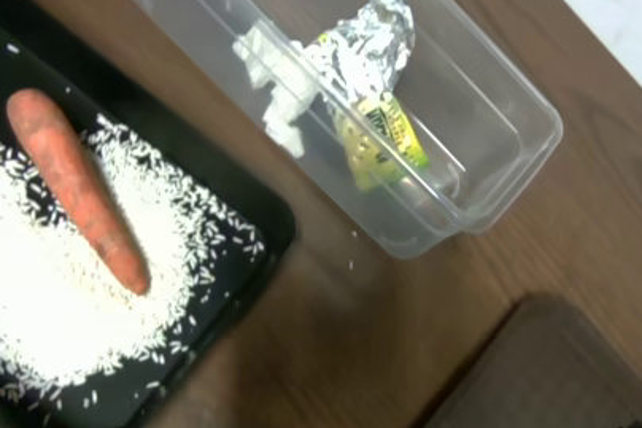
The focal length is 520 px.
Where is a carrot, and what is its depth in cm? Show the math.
Location: (42, 128)
Opposite edges: (19, 92), (145, 291)
Span in pixels = √((145 − 19)² + (291 − 92)²) = 236 px
Physical span ≈ 13.2 cm
Depth = focal length × physical span / span in pixels = 520 × 13.2 / 236 = 29.1 cm
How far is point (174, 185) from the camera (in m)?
0.336
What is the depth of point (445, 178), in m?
0.427
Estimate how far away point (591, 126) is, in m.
0.524
